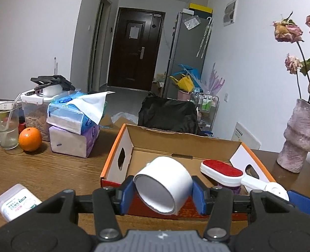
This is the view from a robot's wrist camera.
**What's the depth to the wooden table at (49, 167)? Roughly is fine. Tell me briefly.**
About 0.4 meters.

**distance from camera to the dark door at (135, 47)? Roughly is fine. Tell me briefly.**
About 4.3 meters from the camera.

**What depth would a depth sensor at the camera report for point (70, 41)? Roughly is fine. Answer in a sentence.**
It's 2.2 meters away.

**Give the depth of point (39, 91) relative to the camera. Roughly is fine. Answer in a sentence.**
The depth is 0.4 meters.

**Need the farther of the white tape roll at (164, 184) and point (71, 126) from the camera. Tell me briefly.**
Looks like point (71, 126).

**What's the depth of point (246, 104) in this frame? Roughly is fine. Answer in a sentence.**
Its depth is about 1.4 meters.

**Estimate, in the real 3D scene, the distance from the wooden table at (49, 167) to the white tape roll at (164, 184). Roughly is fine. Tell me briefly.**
Around 0.3 meters.

